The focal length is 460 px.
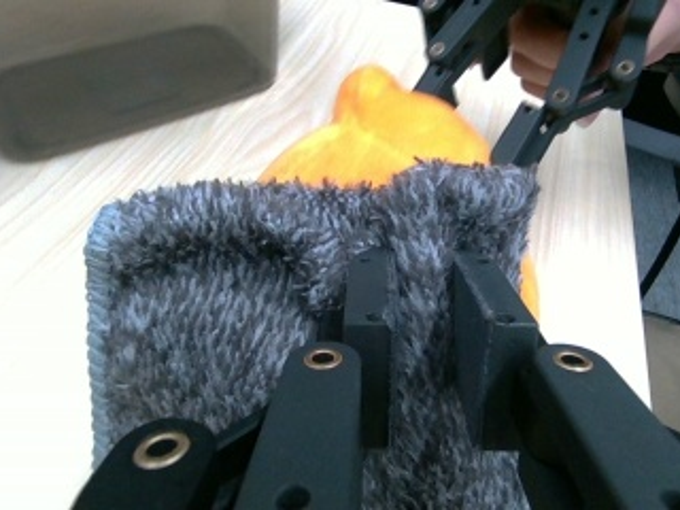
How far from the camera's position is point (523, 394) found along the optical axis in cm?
7.2

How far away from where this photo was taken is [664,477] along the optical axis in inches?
1.82

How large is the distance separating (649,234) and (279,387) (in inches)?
54.34

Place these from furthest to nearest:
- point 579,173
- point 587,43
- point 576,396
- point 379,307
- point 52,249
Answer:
point 579,173 > point 52,249 > point 587,43 > point 379,307 > point 576,396

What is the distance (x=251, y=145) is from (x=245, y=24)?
0.256 feet

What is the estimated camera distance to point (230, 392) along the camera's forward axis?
10.2 cm

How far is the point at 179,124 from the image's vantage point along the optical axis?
0.333 meters

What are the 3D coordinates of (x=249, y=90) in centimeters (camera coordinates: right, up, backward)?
(-6.7, 12.3, -35.1)

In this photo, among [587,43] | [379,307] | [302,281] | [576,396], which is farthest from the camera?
[587,43]

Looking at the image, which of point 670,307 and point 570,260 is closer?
point 570,260

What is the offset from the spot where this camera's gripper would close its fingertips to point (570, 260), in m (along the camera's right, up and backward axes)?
(0.119, 0.004, -0.152)

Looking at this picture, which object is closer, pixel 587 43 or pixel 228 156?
pixel 587 43

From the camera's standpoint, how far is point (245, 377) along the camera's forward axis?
0.334ft

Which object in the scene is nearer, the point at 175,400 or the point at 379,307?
the point at 379,307

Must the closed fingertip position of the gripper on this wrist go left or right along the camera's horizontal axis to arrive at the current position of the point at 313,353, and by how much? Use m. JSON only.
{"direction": "left", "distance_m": 0.023}

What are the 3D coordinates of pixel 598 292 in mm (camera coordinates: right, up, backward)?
(148, -21, -252)

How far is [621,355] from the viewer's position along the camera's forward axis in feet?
0.744

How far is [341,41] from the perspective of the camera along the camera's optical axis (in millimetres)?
412

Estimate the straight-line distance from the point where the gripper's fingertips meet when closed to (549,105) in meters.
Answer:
0.090

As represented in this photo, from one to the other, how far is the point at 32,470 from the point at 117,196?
0.504 feet

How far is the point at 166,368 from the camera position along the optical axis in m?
0.104

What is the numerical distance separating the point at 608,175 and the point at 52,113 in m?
0.362

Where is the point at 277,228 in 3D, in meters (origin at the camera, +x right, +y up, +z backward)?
(-0.013, 0.006, -0.102)

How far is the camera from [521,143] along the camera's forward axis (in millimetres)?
154

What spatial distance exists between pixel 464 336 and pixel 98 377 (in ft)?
0.258

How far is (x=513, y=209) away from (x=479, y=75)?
1.045 feet

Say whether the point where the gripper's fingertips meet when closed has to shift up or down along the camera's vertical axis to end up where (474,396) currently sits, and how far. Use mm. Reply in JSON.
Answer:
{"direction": "down", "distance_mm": 18}
